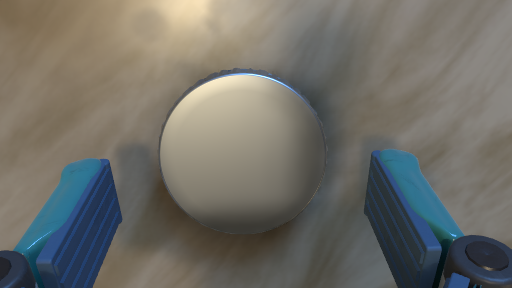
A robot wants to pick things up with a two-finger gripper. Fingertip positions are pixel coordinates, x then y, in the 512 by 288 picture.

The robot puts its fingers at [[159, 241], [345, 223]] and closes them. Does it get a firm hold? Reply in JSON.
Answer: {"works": false, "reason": "slips"}

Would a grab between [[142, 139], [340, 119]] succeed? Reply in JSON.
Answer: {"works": true}

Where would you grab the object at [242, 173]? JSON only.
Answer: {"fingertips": [[135, 145], [350, 152]]}

